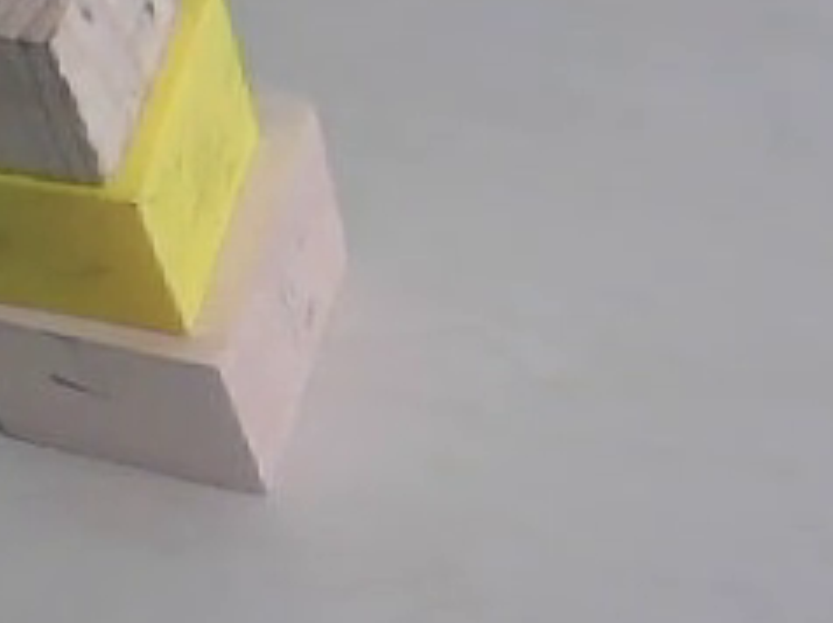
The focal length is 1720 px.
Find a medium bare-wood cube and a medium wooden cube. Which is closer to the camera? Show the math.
Medium bare-wood cube: pixel (5, 33), depth ≈ 31.8 cm
Medium wooden cube: pixel (208, 404), depth ≈ 42.7 cm
Compare the depths: 31.8 < 42.7
Closer to the camera: medium bare-wood cube
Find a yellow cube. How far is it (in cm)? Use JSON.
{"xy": [120, 253], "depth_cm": 37.9}
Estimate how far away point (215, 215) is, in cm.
40.4
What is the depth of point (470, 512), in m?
0.459
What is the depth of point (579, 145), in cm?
50.4
